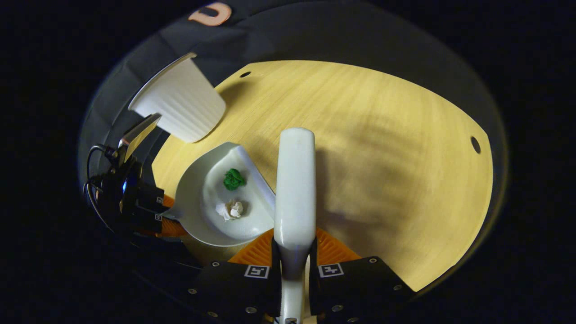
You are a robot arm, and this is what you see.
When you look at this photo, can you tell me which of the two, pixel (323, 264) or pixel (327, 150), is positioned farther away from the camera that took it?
pixel (327, 150)

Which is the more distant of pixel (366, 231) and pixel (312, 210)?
pixel (366, 231)

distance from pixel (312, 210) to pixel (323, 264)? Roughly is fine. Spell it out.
five centimetres

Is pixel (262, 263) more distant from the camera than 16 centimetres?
no

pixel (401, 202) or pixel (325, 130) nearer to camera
pixel (401, 202)

